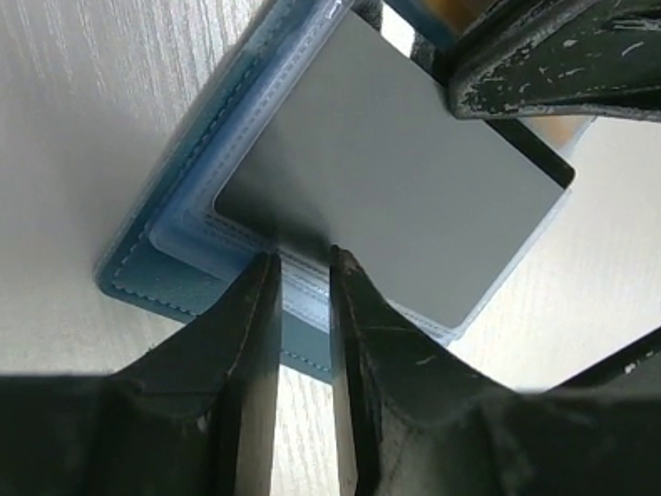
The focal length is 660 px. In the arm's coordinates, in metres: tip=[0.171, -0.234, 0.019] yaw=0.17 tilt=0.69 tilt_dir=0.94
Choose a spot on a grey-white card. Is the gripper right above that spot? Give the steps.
Grey-white card: at (362, 165)
Where the gripper would land: (295, 260)
Gap right in the picture ≈ 0.016 m
Gap up in the picture ≈ 0.021 m
Picture right, in the arm's axes = (cos(yaw), sin(yaw)) = (cos(0.17), sin(0.17)) = (0.986, 0.169)
Picture up, in the arm's axes = (-sin(yaw), cos(yaw)) = (-0.169, 0.986)
Move = gap right × picture right + gap up × picture up = 0.016 × (0.986, 0.169) + 0.021 × (-0.169, 0.986) = (0.012, 0.023) m
Goal = tip + move = (0.171, -0.234) + (0.012, 0.023) = (0.183, -0.211) m
Length of the move = √(0.012² + 0.023²) = 0.026 m
Lined up (within 0.02 m)? 0.026 ≥ 0.02, so no
